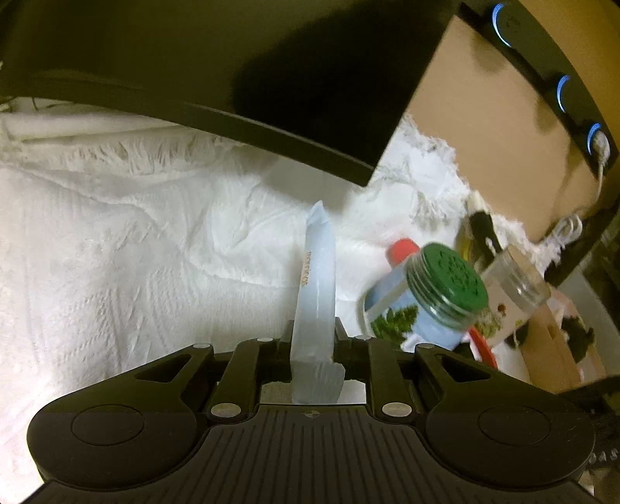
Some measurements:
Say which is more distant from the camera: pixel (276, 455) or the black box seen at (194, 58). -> It's the black box seen at (194, 58).
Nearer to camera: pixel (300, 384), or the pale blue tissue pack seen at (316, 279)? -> Pixel (300, 384), I think.
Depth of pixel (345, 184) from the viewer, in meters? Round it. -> About 0.28 meters from the camera.
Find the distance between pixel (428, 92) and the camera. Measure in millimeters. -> Maybe 283 millimeters.
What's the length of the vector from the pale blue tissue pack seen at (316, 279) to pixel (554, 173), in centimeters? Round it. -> Somewhere around 50 centimeters.
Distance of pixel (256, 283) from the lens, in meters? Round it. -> Maybe 0.21 meters.
